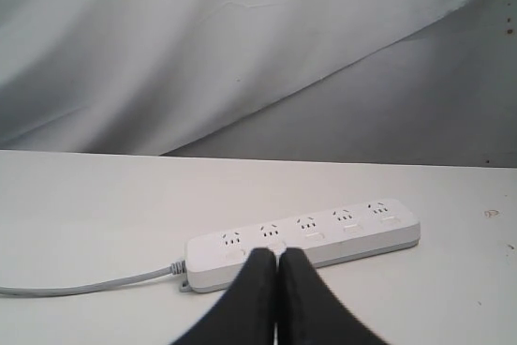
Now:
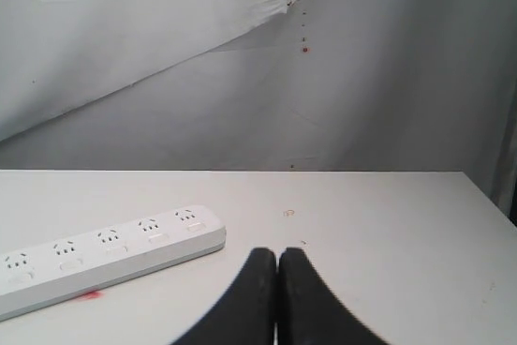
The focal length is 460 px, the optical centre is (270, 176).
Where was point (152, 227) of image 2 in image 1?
[346, 217]
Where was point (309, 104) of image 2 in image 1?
[513, 92]
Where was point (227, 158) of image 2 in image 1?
[413, 152]
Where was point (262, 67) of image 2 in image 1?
[459, 54]
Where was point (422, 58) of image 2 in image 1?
out of view
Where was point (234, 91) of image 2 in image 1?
[425, 81]
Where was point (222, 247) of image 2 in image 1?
[416, 244]
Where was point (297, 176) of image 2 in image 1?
[499, 173]
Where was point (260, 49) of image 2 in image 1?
[458, 34]
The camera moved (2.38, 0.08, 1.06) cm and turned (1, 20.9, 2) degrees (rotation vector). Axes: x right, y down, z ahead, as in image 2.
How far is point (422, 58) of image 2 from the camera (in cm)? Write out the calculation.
In image 1: out of view, so can't triangulate
Depth ~ 85.4 cm
